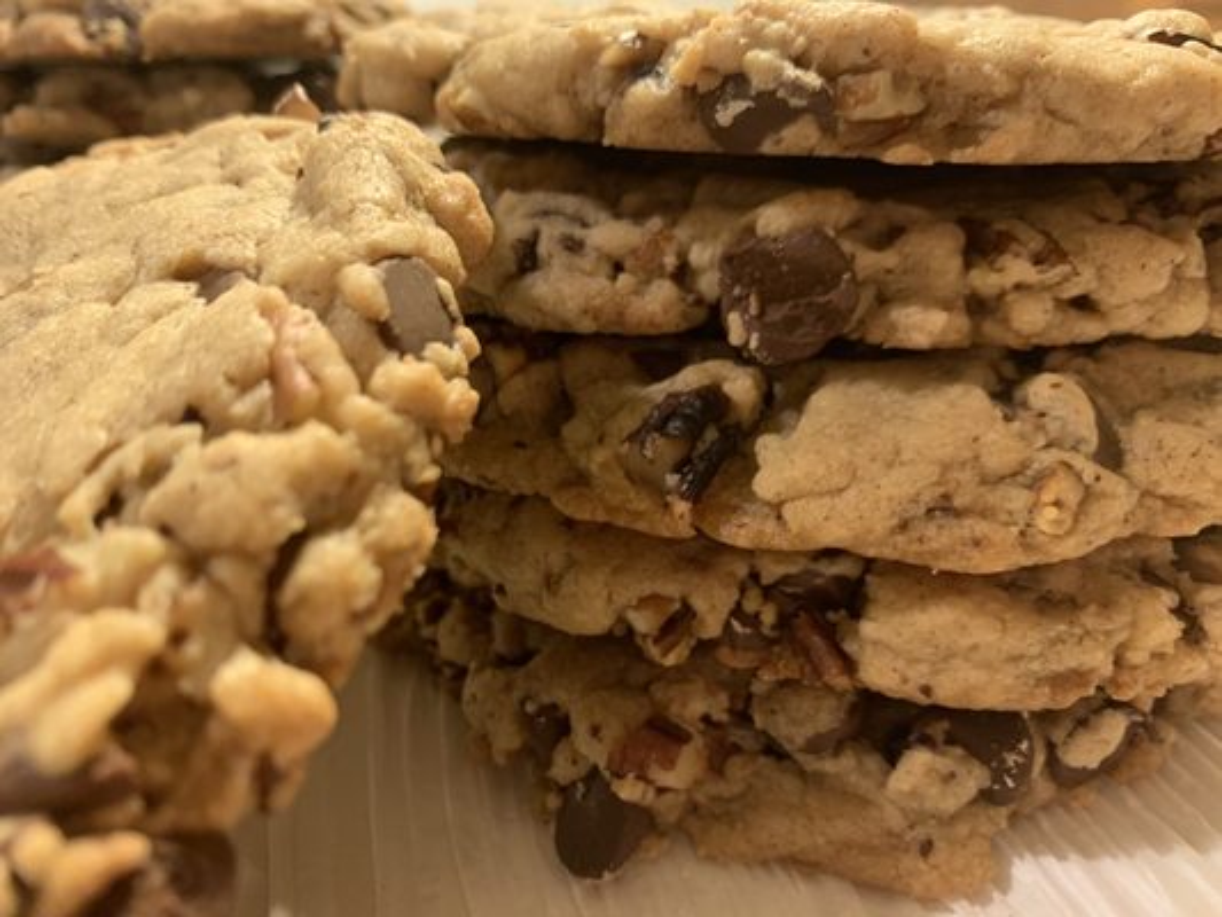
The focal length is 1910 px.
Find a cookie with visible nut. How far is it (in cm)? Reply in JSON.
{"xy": [769, 755], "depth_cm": 20.1}
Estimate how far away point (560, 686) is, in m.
0.202
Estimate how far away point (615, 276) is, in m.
0.188
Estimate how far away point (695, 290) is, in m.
0.185
